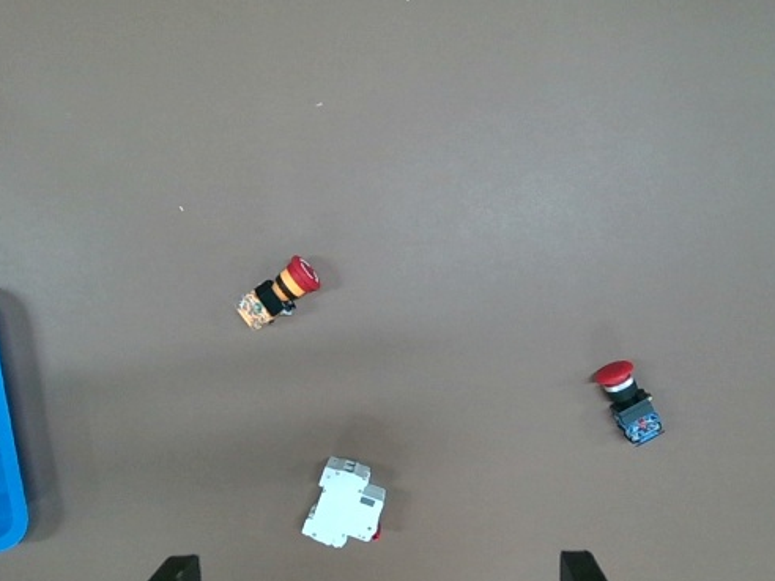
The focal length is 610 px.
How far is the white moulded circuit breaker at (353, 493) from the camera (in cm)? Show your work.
Physical span ≈ 8.4 cm
Opposite edges: (334, 547), (364, 464)
Span in pixels = √((364 − 334)² + (547 − 464)²) = 88 px
Distance = focal length × physical span / span in pixels = 610 × 8.4 / 88 = 58.2 cm
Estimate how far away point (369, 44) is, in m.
0.57
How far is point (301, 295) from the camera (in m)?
0.58
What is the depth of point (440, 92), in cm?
57.3
